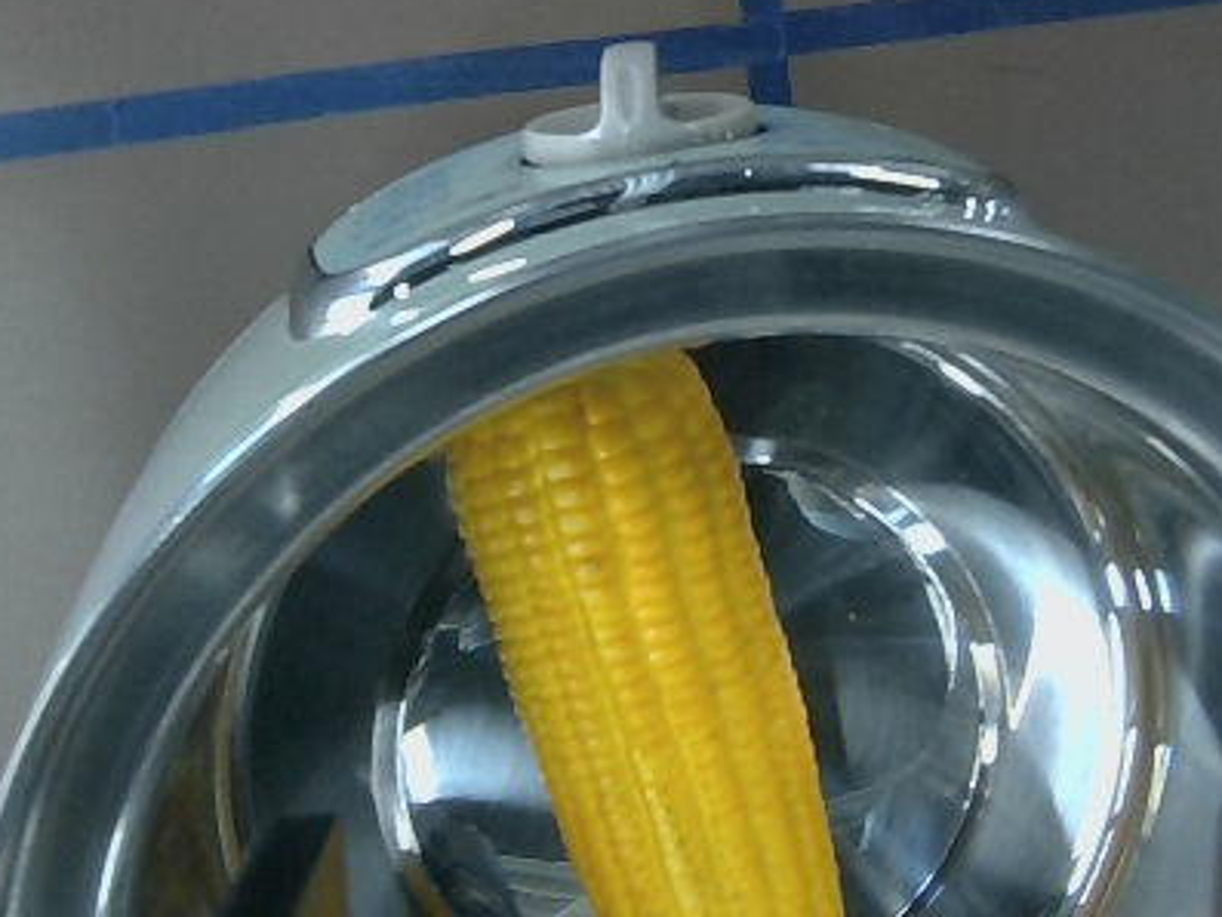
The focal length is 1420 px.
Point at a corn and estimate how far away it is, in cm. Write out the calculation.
Position in the image: (598, 493)
Endpoints: (543, 770), (798, 690)
Size in the image = √((798 − 543)² + (770 − 690)²) = 267 px
True size ≈ 4.8 cm
Depth = focal length × true size / size in the image = 1420 × 4.8 / 267 = 25.5 cm
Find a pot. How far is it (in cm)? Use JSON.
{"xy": [1103, 586], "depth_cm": 28.4}
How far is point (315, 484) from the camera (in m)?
0.191
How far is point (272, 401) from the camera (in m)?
0.195
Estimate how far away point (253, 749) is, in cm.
26.9
